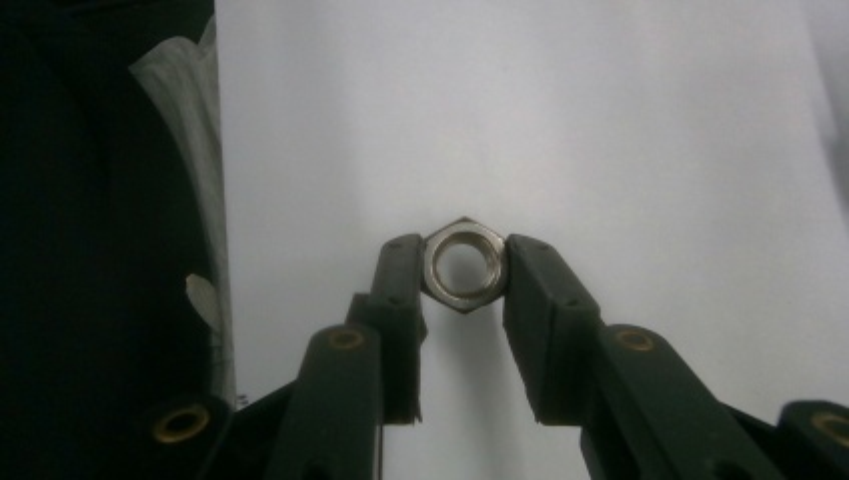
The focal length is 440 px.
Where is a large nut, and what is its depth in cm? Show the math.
Pixel: (463, 233)
Opposite edges: (465, 219), (465, 313)
Size in pixels = 313 − 219 = 94 px
Physical size ≈ 2.0 cm
Depth = focal length × physical size / size in pixels = 440 × 2.0 / 94 = 9.4 cm
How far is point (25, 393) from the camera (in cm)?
13.1
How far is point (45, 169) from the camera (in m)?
0.146
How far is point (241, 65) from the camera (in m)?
0.137
